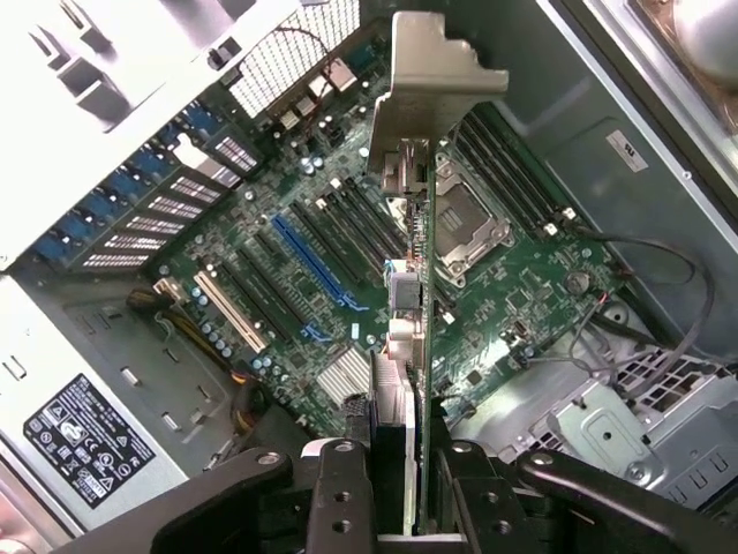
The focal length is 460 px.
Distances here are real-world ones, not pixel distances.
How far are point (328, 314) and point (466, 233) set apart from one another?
139 mm

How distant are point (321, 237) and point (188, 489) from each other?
1.010 ft

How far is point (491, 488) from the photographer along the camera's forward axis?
0.087m

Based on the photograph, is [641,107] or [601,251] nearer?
[641,107]

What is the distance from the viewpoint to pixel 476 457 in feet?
0.349

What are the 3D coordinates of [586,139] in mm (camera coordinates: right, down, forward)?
(153, -101, 316)

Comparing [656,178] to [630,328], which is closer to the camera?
[656,178]

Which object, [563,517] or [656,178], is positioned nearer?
[563,517]

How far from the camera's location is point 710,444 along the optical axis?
0.327 meters

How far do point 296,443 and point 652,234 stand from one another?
0.306 meters

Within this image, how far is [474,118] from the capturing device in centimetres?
38.8

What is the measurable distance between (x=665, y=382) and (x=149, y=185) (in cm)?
40.7

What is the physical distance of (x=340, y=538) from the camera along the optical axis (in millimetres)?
72

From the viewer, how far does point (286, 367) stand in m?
0.400

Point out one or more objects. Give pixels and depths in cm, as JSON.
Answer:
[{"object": "gpu", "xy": [406, 336], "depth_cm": 14.6}]

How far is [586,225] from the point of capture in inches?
15.50

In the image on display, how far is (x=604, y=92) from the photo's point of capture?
0.833 ft

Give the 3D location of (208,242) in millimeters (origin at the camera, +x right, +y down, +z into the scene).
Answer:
(-140, -35, 397)
